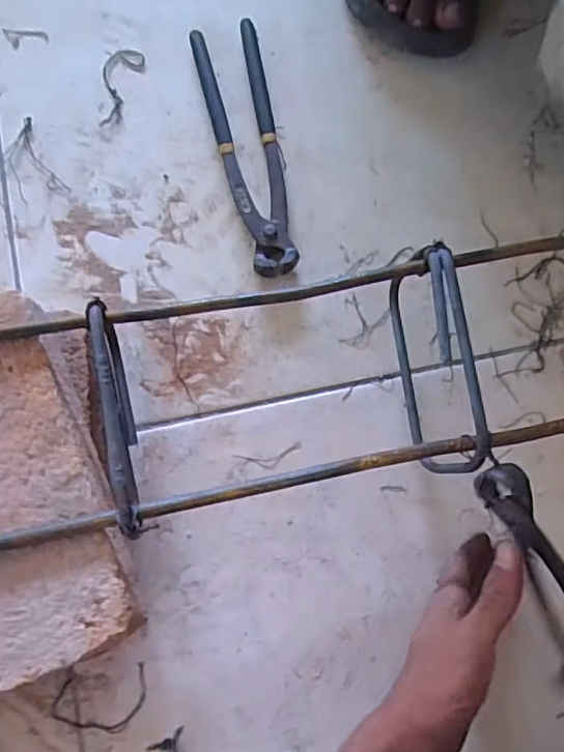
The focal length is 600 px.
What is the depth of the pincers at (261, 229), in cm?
47.4
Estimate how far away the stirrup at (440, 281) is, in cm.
39.7
